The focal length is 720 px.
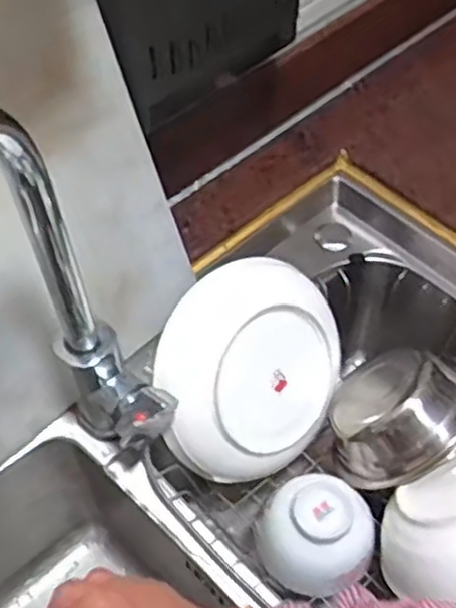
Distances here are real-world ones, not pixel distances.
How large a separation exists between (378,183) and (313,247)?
96 mm

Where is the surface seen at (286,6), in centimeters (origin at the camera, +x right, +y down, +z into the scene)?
(4.9, -24.6, 62.6)

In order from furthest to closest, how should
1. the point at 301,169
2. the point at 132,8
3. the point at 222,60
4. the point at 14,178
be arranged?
the point at 301,169, the point at 222,60, the point at 132,8, the point at 14,178

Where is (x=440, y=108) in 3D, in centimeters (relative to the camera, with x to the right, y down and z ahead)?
(24.0, -21.9, 83.2)

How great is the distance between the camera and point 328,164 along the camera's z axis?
0.77m

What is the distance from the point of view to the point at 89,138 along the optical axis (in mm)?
547

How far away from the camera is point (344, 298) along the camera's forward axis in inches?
28.50

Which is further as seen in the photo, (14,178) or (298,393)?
(298,393)

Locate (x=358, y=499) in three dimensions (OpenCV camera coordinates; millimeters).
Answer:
(118, 176, 638)

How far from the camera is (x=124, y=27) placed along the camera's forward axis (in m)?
0.52

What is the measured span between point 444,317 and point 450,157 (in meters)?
0.18

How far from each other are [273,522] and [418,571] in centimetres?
13.5

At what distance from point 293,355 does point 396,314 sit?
141mm

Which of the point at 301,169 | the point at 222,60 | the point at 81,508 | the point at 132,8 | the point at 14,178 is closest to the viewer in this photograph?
the point at 14,178

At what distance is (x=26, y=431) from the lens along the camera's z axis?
1.959 ft

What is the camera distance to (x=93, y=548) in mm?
739

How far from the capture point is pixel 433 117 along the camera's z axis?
0.82 metres

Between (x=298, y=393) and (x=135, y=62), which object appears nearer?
(x=135, y=62)

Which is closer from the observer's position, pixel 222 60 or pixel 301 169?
pixel 222 60

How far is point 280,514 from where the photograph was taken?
62.4cm

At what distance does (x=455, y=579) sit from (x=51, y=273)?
1.239ft

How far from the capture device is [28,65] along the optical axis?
49.4 centimetres

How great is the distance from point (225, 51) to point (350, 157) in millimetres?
221
